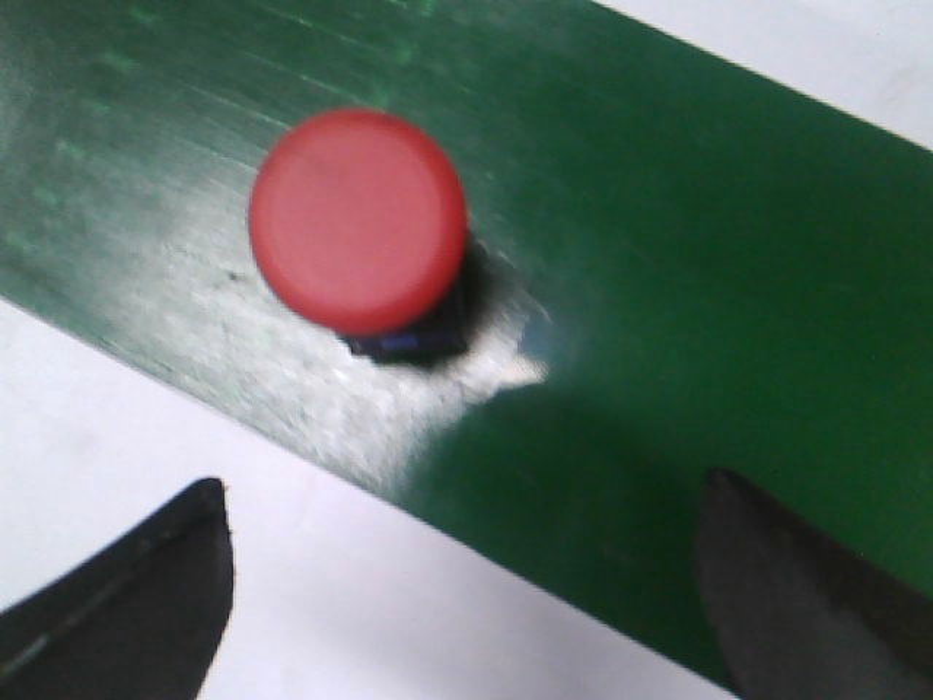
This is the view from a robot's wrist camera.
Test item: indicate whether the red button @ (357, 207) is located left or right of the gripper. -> Left.
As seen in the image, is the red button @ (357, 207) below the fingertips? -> No.
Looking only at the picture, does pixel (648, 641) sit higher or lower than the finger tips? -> Lower.
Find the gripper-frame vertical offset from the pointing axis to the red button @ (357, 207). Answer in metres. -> Up by 0.049 m.
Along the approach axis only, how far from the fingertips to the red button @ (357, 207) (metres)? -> 0.018 m.
